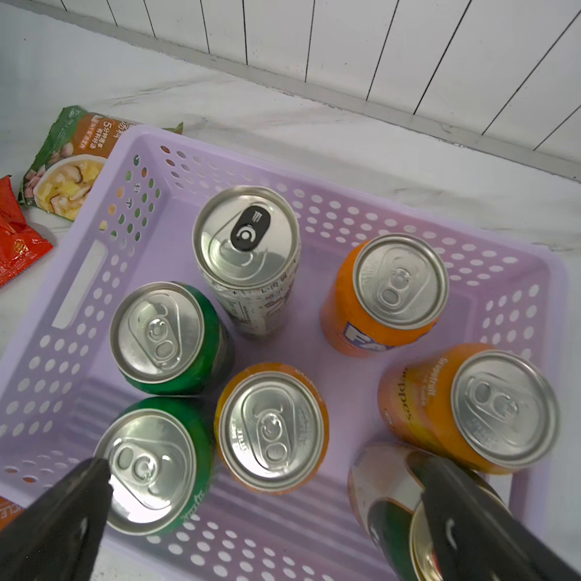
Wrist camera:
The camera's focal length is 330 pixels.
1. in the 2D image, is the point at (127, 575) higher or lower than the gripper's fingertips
Lower
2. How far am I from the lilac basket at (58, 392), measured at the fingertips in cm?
Around 24.1 centimeters
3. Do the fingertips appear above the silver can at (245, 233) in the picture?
No
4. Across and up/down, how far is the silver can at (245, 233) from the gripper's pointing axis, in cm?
Left: 1.3 centimeters; up: 3.7 centimeters
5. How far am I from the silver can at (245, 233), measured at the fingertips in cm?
Around 10.9 centimeters
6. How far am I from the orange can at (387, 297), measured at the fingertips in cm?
Around 12.4 centimeters
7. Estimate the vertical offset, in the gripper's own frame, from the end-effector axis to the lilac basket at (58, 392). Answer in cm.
Down: 9.9 centimeters
